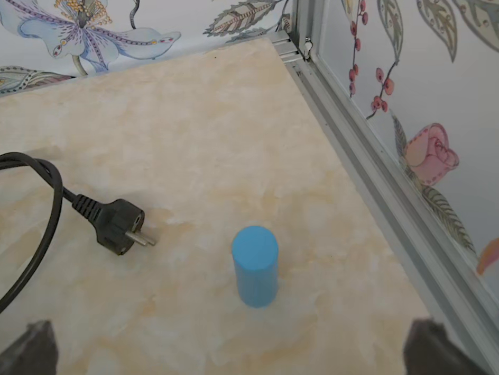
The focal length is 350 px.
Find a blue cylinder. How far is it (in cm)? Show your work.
Pixel: (253, 248)
Edge pixels: (234, 266), (277, 266)
Size in pixels = 277 - 234 = 43 px
True size ≈ 2.7 cm
Depth = focal length × true size / size in pixels = 350 × 2.7 / 43 = 22.0 cm
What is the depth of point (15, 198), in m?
0.335
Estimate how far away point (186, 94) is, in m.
0.416
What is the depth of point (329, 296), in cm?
25.7
